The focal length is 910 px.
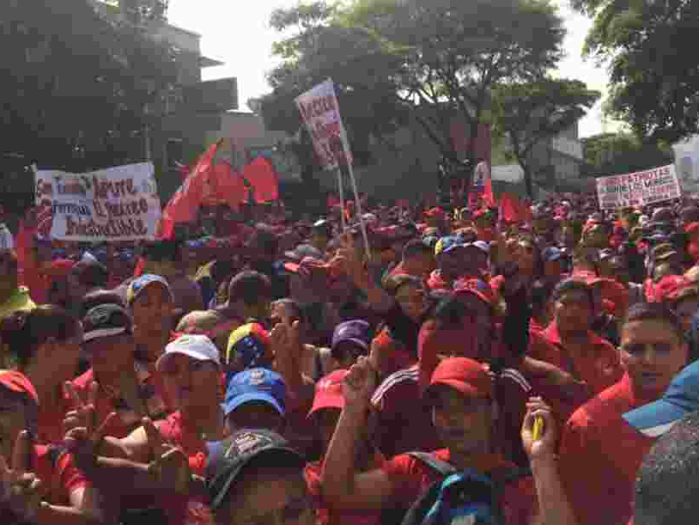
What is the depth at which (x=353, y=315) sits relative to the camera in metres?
5.69

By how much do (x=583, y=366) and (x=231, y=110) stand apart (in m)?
37.3

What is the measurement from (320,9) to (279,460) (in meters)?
34.6

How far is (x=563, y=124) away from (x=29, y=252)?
41.0m

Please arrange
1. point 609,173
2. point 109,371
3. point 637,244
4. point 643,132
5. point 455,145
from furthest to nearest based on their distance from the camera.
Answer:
point 609,173, point 455,145, point 643,132, point 637,244, point 109,371

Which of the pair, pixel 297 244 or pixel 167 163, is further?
pixel 167 163

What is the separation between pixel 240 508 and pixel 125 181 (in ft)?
19.8

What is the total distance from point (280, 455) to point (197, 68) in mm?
37535

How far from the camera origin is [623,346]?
3162mm

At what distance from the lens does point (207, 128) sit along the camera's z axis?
119 feet

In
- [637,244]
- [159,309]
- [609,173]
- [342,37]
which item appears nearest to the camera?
[159,309]

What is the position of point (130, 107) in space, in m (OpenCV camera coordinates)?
(-5.53, -3.90, 23.05)

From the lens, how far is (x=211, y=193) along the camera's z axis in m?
10.3

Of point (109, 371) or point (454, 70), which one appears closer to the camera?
point (109, 371)

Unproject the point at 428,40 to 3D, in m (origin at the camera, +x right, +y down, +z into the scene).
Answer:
(3.23, -9.12, 37.40)

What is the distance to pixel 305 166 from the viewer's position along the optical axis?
114 feet

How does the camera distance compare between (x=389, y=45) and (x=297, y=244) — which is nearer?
(x=297, y=244)

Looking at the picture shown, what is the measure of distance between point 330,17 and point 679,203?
20015 millimetres

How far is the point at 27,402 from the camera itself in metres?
2.76

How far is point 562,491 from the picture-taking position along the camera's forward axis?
235 centimetres

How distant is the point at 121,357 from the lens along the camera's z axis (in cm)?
370

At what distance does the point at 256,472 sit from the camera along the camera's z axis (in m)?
2.20

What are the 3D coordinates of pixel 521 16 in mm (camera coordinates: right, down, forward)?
(7129, -10169, 37539)
